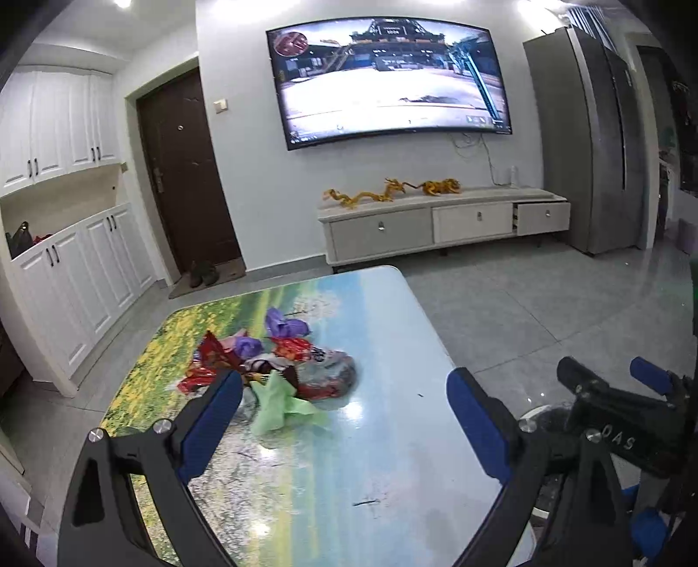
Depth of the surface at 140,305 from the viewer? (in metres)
Approximately 1.877 metres.
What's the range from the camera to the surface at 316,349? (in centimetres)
Approximately 35.3 centimetres.
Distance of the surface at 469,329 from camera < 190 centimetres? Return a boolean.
True
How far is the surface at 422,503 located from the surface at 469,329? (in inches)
Approximately 38.0 inches.
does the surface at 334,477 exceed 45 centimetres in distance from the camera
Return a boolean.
False
